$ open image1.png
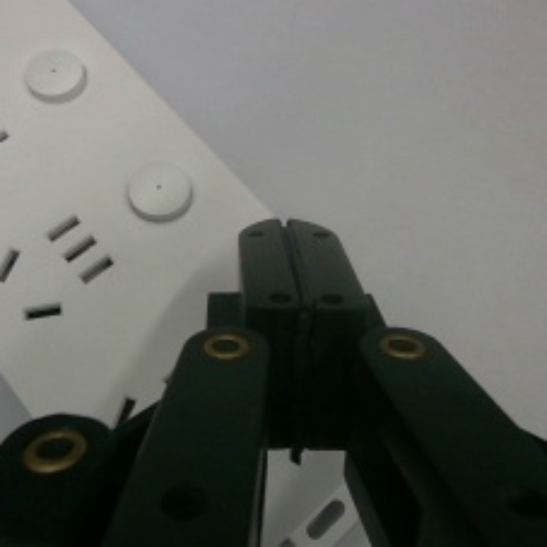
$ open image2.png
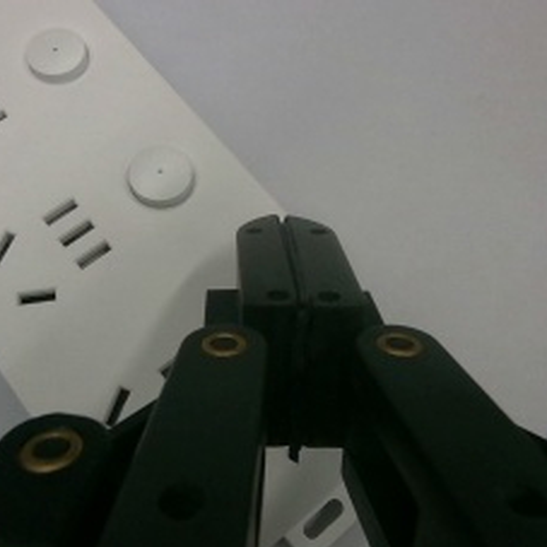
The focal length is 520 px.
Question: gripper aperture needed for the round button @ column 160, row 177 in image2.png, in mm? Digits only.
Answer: 14

